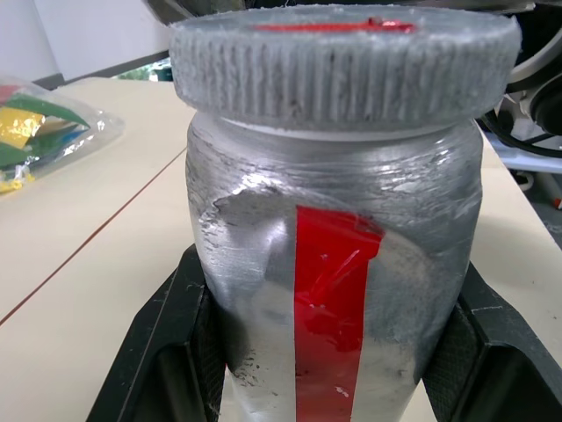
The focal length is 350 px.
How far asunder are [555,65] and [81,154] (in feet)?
1.31

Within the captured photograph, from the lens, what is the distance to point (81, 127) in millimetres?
361

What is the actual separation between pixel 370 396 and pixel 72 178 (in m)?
0.36

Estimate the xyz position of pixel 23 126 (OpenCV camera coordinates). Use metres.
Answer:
(-0.242, -0.080, 0.321)

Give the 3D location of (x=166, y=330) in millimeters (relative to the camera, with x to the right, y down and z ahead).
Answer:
(-20, 21, 59)

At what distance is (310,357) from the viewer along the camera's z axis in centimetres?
6.2

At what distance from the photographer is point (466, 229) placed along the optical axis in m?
0.06

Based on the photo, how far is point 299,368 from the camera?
64 millimetres

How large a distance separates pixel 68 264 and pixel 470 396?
255 mm

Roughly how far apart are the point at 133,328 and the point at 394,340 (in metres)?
0.05

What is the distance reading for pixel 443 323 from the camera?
64mm

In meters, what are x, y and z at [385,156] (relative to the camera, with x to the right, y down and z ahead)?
(0.016, -0.008, 0.052)

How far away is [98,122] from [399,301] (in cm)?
41.1

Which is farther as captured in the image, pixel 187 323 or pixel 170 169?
pixel 170 169

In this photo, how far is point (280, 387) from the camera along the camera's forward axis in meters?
0.07

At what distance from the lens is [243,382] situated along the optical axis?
0.07 metres

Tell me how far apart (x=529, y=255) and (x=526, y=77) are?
12.3 cm

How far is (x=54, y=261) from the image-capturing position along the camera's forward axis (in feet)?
0.79

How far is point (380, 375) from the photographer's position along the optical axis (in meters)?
0.06

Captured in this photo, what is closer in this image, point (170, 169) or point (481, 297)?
point (481, 297)
